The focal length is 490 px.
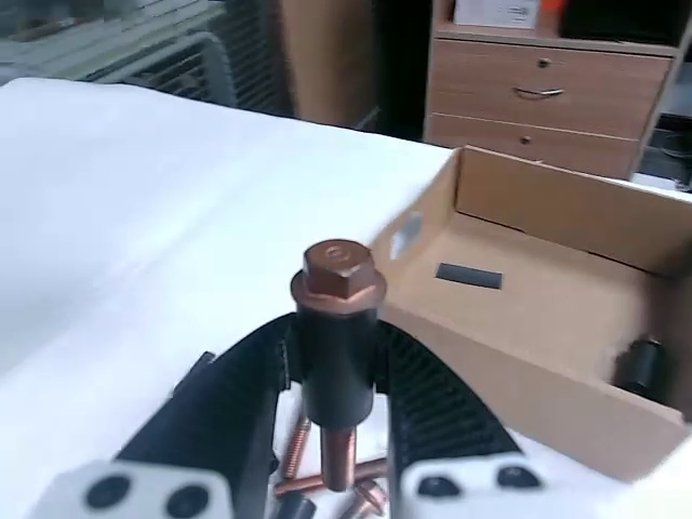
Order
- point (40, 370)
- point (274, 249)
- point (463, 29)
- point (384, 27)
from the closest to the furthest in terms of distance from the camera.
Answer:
point (40, 370) < point (274, 249) < point (463, 29) < point (384, 27)

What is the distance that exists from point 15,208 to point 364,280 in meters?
0.521

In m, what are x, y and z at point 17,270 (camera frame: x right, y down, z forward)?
(-0.293, 0.010, 0.424)

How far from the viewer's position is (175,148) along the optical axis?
59.1cm

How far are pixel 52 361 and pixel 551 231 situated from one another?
39.8 cm

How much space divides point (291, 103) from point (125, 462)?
4.760 ft

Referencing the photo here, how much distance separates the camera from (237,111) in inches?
26.26

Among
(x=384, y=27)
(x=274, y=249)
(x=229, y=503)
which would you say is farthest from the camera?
(x=384, y=27)

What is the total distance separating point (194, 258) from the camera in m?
0.431

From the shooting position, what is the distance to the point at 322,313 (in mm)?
115

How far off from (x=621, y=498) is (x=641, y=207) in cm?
20.6

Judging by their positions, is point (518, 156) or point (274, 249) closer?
point (274, 249)

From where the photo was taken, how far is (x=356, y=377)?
0.127 meters

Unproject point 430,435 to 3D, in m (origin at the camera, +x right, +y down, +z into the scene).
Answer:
(0.014, 0.033, 0.090)

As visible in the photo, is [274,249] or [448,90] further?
[448,90]

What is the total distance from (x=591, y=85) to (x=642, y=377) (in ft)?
3.884

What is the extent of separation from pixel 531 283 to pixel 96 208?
424 mm

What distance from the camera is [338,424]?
0.444 feet

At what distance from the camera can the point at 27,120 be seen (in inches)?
26.10

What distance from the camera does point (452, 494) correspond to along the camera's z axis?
7.6 cm

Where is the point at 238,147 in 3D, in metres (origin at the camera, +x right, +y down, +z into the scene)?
(-0.142, -0.136, 0.591)

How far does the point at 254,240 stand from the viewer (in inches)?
17.74

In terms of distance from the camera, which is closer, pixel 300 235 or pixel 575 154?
pixel 300 235
